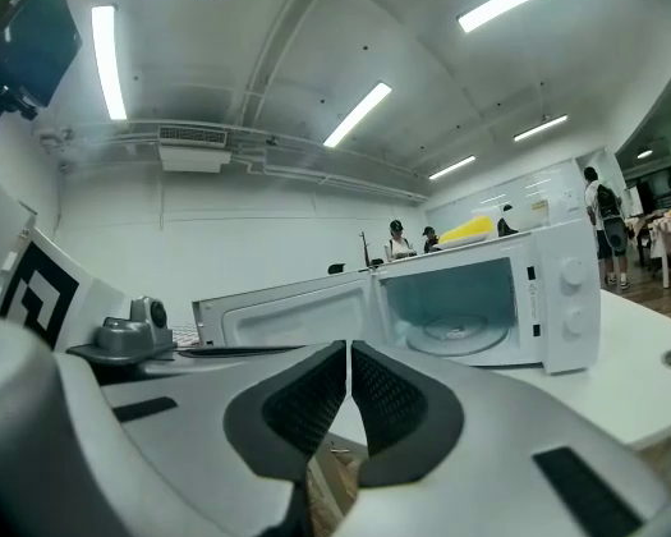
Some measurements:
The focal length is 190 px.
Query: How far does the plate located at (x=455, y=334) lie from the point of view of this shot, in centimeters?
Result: 41.7 cm
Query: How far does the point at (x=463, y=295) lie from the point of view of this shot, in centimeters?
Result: 53.0 cm
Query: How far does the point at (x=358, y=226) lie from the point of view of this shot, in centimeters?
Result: 401.4 cm
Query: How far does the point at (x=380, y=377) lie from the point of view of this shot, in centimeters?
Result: 8.2 cm
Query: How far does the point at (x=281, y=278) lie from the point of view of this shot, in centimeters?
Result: 313.7 cm
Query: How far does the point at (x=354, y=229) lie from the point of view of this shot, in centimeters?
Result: 396.5 cm
